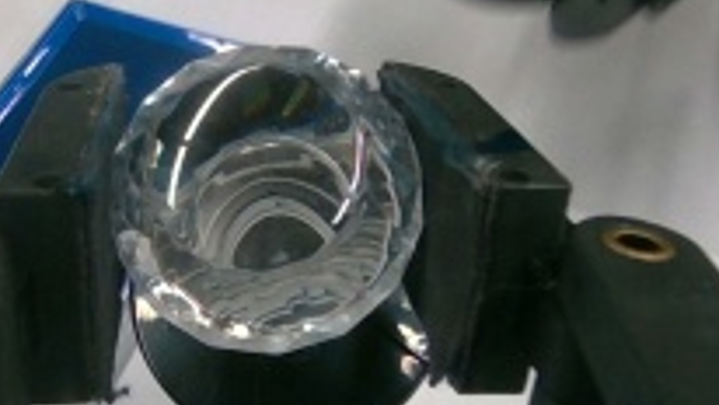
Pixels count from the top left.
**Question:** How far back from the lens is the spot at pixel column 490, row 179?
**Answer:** 3.3 in

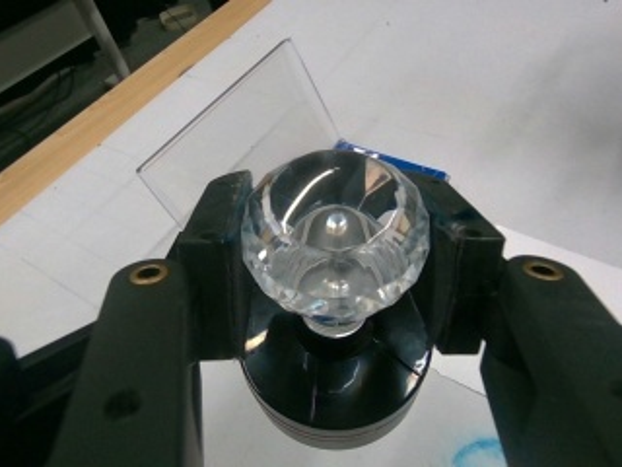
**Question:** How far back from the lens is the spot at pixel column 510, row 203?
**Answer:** 11.1 in

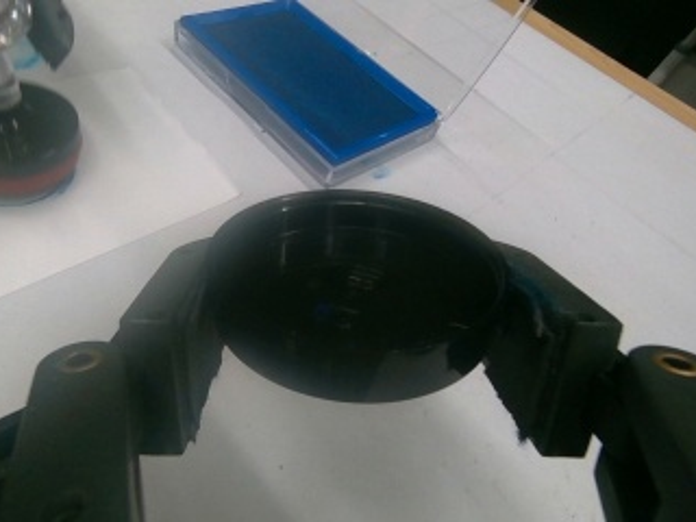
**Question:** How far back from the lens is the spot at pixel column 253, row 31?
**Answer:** 10.7 in

